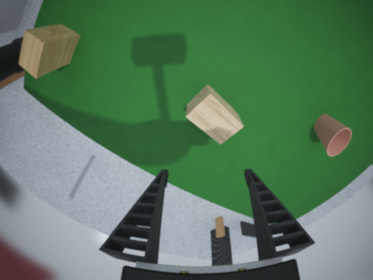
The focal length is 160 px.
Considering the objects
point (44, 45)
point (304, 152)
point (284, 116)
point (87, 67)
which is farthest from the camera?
point (304, 152)

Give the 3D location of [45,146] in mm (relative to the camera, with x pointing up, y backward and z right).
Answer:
(-86, -1465, -1786)

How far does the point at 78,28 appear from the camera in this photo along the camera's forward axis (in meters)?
0.19

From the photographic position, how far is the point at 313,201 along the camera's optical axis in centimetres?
51.6

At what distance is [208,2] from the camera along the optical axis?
17.3 centimetres

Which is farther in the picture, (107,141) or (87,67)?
(107,141)

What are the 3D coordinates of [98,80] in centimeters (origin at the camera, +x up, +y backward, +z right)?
(11.2, -25.5, -16.8)

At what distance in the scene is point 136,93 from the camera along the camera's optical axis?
272mm

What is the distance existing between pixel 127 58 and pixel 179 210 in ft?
7.01

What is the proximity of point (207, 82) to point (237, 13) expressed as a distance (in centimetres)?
13.0

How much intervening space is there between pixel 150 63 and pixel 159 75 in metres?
0.03

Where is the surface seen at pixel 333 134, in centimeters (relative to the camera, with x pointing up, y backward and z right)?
(1.0, -21.7, 29.0)

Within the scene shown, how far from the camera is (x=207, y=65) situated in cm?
23.7

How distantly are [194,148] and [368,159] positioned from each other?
770mm

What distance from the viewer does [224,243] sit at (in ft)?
6.98

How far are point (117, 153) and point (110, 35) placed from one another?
26.7cm

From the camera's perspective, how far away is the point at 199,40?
21.2cm

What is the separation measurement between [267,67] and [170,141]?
0.782ft

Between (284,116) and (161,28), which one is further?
(284,116)

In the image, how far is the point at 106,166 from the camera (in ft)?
5.15

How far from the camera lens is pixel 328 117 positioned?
25.2 cm

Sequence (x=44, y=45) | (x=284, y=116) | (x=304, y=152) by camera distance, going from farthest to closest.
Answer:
(x=304, y=152) → (x=284, y=116) → (x=44, y=45)
